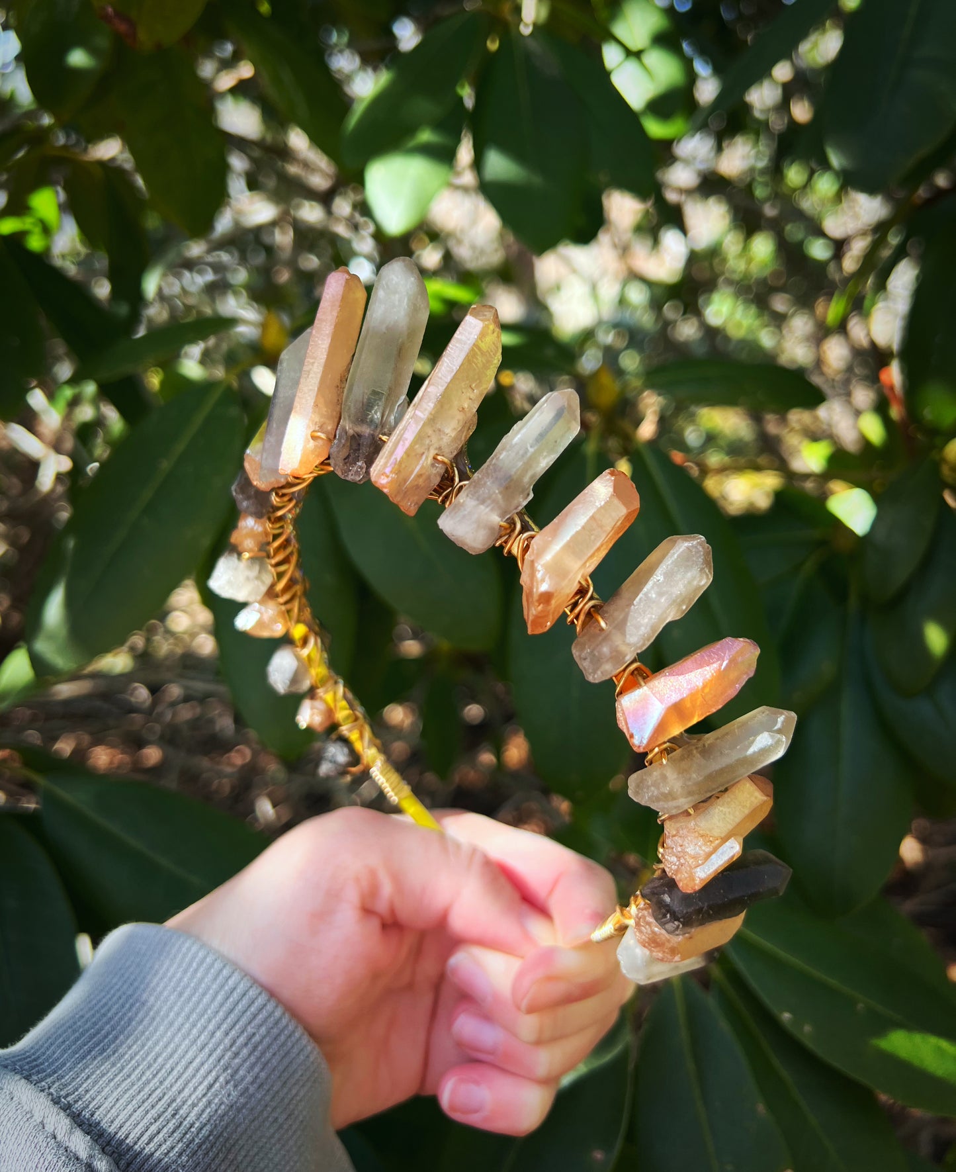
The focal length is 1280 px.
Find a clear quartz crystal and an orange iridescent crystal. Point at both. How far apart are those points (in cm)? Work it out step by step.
Clear quartz crystal: pixel (380, 367), depth ≈ 25.6 cm
Orange iridescent crystal: pixel (317, 381), depth ≈ 25.8 cm
Difference across the image ≈ 1.3 cm
Depth difference = 25.8 − 25.6 = 0.2 cm
Straight-line distance = √(difference across the image² + depth difference²) = √(1.3² + 0.2²) = 1.3 cm
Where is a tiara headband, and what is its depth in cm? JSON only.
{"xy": [554, 580], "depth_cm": 24.6}
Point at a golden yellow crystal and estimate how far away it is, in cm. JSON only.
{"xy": [714, 832], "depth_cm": 25.4}
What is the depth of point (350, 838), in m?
0.292
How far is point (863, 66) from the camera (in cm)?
32.4
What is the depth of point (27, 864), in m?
0.356
